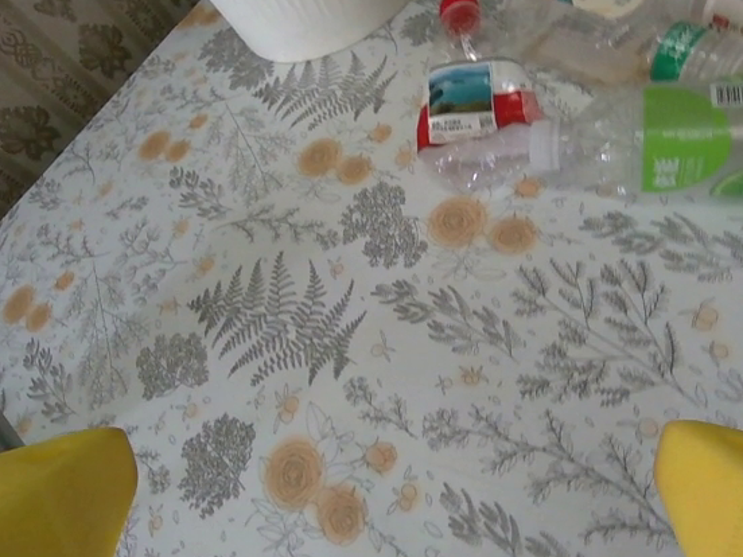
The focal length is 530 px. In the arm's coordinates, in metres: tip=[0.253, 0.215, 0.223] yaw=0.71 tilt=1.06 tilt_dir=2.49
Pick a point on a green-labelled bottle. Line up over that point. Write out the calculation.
Green-labelled bottle: pixel (681, 139)
Where the gripper would land: (544, 542)
Gap right in the image ≈ 0.110 m
Gap up in the image ≈ 0.177 m
Image right, in the arm's axes = (cos(yaw), sin(yaw)) = (cos(0.71), sin(0.71)) = (0.758, 0.652)
Image up, in the arm's axes = (-sin(yaw), cos(yaw)) = (-0.652, 0.758)
Move = gap right · image right + gap up · image up = 0.110 · (0.758, 0.652) + 0.177 · (-0.652, 0.758) = (-0.032, 0.206) m
Target = tip + move = (0.253, 0.215) + (-0.032, 0.206) = (0.221, 0.421) m
Distance to move = √((-0.032)² + 0.206²) = 0.208 m
Already lined up (within 0.02 m)? 0.208 ≥ 0.02, so no
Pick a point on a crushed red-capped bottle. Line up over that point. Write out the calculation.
Crushed red-capped bottle: pixel (473, 117)
Where the gripper would land: (544, 542)
Gap right in the image ≈ 0.001 m
Gap up in the image ≈ 0.259 m
Image right, in the arm's axes = (cos(yaw), sin(yaw)) = (cos(0.71), sin(0.71)) = (0.758, 0.652)
Image up, in the arm's axes = (-sin(yaw), cos(yaw)) = (-0.652, 0.758)
Move = gap right · image right + gap up · image up = 0.001 · (0.758, 0.652) + 0.259 · (-0.652, 0.758) = (-0.168, 0.197) m
Target = tip + move = (0.253, 0.215) + (-0.168, 0.197) = (0.085, 0.412) m
Distance to move = √((-0.168)² + 0.197²) = 0.259 m
Already lined up (within 0.02 m)? 0.259 ≥ 0.02, so no
